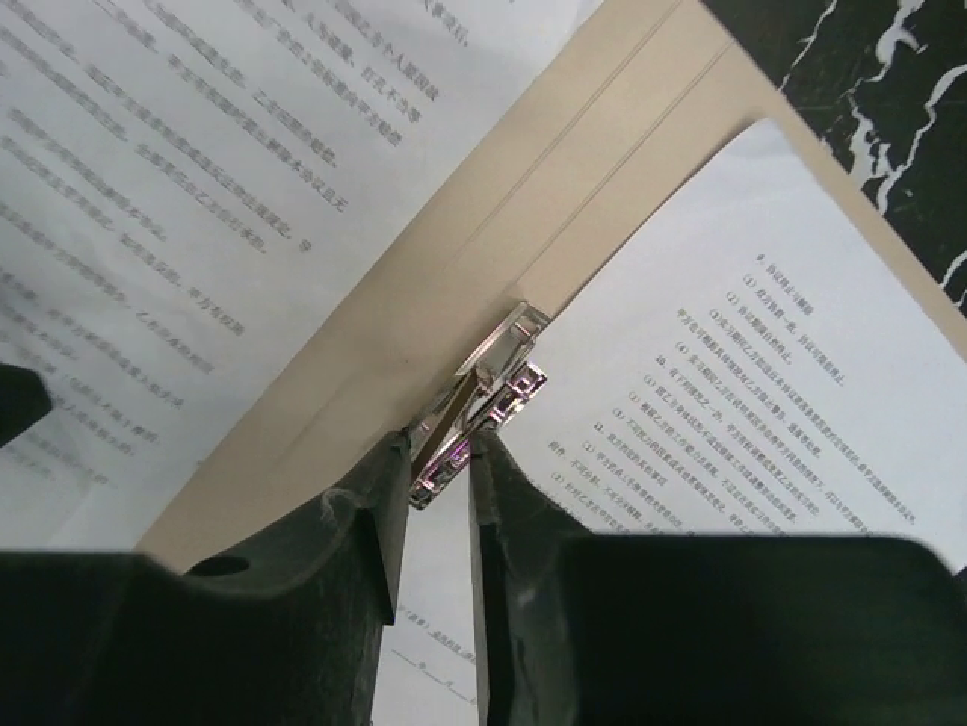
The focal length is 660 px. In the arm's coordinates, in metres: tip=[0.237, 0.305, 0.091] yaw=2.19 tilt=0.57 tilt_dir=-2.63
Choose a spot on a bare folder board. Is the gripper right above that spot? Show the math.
Bare folder board: pixel (653, 89)
Where the gripper would land: (427, 350)
Error right in the image ≈ 0.072 m
Error up in the image ≈ 0.082 m
Image right, in the arm's axes = (cos(yaw), sin(yaw)) = (cos(2.19), sin(2.19)) = (-0.580, 0.814)
Image up, in the arm's axes = (-sin(yaw), cos(yaw)) = (-0.814, -0.580)
Move = error right * image right + error up * image up = 0.072 * (-0.580, 0.814) + 0.082 * (-0.814, -0.580) = (-0.109, 0.011) m
Goal = tip + move = (0.237, 0.305) + (-0.109, 0.011) = (0.128, 0.316) m
Distance to move = sqrt((-0.109)^2 + 0.011^2) = 0.110 m
Lined up (within 0.02 m)? 0.110 >= 0.02, so no
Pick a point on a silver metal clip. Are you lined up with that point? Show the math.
Silver metal clip: pixel (497, 381)
Where the gripper would land: (427, 350)
Error right in the image ≈ 0.024 m
Error up in the image ≈ -0.012 m
Image right, in the arm's axes = (cos(yaw), sin(yaw)) = (cos(2.19), sin(2.19)) = (-0.580, 0.814)
Image up, in the arm's axes = (-sin(yaw), cos(yaw)) = (-0.814, -0.580)
Move = error right * image right + error up * image up = 0.024 * (-0.580, 0.814) + (-0.012) * (-0.814, -0.580) = (-0.004, 0.026) m
Goal = tip + move = (0.237, 0.305) + (-0.004, 0.026) = (0.233, 0.331) m
Distance to move = sqrt((-0.004)^2 + 0.026^2) = 0.026 m
Lined up (within 0.02 m)? 0.026 >= 0.02, so no
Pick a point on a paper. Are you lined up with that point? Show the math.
Paper: pixel (132, 173)
Where the gripper would land: (427, 350)
Error right in the image ≈ -0.088 m
Error up in the image ≈ 0.058 m
Image right, in the arm's axes = (cos(yaw), sin(yaw)) = (cos(2.19), sin(2.19)) = (-0.580, 0.814)
Image up, in the arm's axes = (-sin(yaw), cos(yaw)) = (-0.814, -0.580)
Move = error right * image right + error up * image up = -0.088 * (-0.580, 0.814) + 0.058 * (-0.814, -0.580) = (0.004, -0.105) m
Goal = tip + move = (0.237, 0.305) + (0.004, -0.105) = (0.241, 0.200) m
Distance to move = sqrt(0.004^2 + (-0.105)^2) = 0.105 m
Lined up (within 0.02 m)? 0.105 >= 0.02, so no
